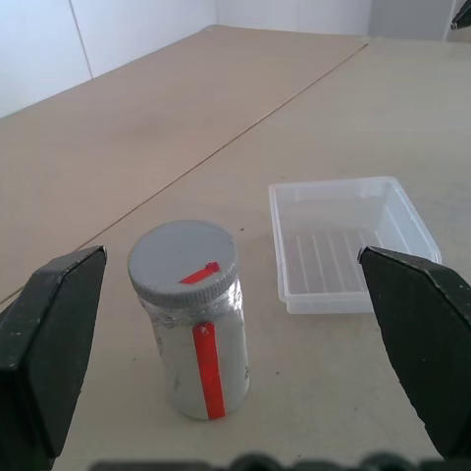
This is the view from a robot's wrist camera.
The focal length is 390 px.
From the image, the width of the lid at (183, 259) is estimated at 4.6 cm.
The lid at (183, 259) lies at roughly 16.5 cm from the camera.
